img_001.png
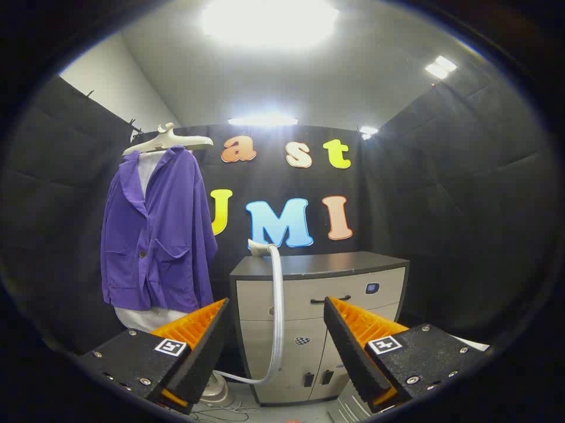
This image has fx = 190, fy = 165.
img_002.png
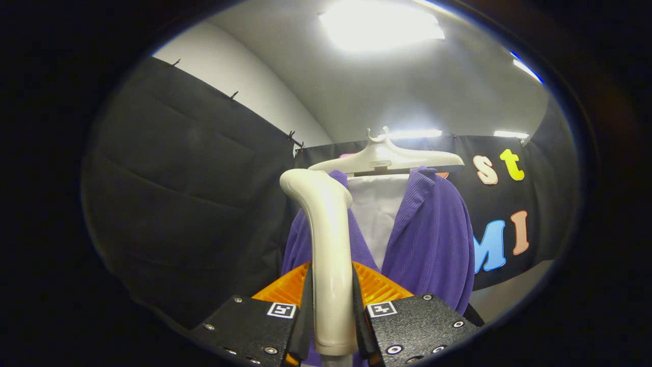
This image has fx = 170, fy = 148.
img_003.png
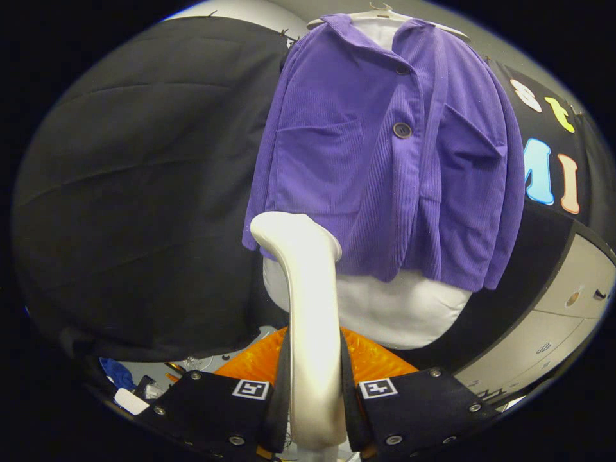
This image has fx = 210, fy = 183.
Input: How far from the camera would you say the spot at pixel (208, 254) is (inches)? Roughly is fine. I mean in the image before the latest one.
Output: 20
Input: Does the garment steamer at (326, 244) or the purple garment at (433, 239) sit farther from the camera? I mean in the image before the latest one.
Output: purple garment
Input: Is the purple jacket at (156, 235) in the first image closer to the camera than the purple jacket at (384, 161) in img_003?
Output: No
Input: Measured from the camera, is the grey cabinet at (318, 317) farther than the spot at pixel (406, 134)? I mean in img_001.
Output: No
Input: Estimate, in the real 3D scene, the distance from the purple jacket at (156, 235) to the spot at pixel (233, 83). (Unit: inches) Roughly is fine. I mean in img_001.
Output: 104
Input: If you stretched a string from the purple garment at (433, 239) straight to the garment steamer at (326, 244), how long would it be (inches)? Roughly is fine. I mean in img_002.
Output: 7
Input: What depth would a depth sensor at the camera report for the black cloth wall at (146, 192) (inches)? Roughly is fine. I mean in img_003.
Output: 20
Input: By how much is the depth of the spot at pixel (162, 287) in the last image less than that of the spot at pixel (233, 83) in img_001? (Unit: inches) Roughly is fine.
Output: 55
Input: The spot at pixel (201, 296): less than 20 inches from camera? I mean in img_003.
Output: No
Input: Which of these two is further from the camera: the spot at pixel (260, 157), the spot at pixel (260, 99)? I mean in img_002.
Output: spot at pixel (260, 99)
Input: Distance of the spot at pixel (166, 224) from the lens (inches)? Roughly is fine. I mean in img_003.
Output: 24
